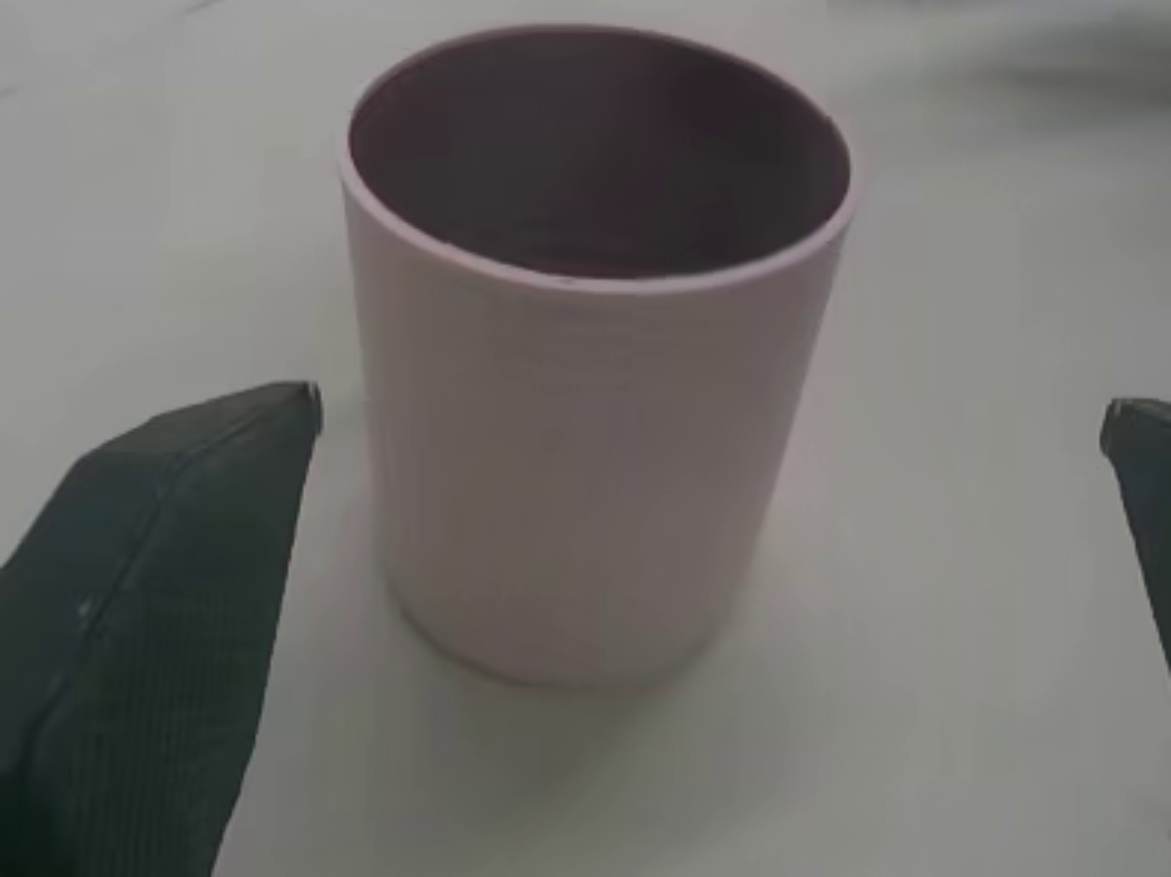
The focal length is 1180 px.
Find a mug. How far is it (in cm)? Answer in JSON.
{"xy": [595, 337], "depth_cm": 15.7}
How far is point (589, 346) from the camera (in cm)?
15.8
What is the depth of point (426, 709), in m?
0.20
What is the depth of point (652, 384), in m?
0.16
